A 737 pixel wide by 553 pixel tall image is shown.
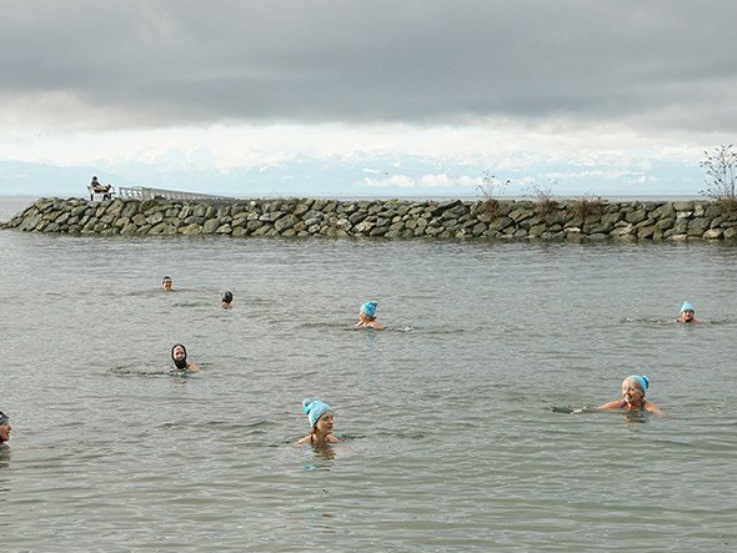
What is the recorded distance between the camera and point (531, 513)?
13.4m

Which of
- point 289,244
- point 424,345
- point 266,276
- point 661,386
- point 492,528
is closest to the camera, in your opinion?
point 492,528

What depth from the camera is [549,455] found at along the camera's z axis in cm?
1629

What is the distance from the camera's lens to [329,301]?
3935 cm

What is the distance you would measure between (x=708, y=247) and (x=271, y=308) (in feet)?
110

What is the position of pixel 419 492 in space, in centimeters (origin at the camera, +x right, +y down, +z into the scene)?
(63, 268, 1442)

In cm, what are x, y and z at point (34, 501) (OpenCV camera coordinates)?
(-409, 275, 1425)

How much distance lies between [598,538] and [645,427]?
19.9 feet

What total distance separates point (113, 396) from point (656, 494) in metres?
11.5

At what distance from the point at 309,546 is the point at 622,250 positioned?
170 ft

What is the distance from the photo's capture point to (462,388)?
872 inches

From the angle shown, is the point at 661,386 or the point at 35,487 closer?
the point at 35,487

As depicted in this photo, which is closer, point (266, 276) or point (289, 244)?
point (266, 276)

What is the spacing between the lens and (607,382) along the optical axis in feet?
74.4

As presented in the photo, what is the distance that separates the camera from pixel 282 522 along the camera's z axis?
1316 cm

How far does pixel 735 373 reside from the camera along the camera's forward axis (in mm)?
23551

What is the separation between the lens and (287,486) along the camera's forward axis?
14.8 meters

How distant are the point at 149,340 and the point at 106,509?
16761 mm

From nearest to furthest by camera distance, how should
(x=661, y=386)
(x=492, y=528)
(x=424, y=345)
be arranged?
(x=492, y=528), (x=661, y=386), (x=424, y=345)

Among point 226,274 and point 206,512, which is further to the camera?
point 226,274

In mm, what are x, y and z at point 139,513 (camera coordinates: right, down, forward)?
(-2675, 2770, 13598)

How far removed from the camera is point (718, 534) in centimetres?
1240

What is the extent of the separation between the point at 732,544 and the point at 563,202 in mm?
67423
